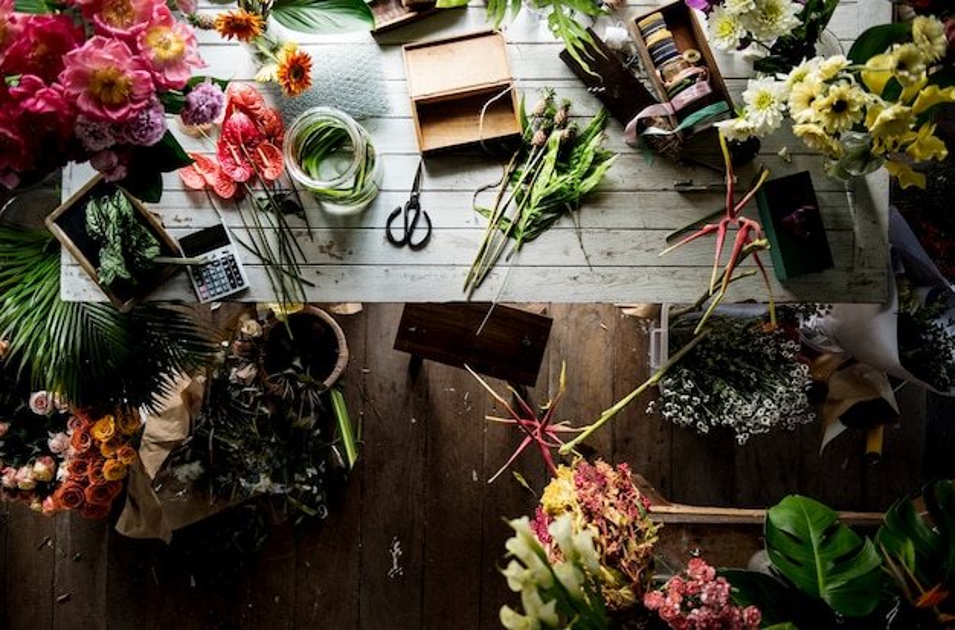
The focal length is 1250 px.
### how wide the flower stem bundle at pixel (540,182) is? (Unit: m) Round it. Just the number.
0.2

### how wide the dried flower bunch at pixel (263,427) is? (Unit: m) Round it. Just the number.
0.4

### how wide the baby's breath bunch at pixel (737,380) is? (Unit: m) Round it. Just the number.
0.4

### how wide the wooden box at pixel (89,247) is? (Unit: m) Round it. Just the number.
0.2

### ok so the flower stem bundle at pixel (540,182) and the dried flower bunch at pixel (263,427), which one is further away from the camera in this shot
dried flower bunch

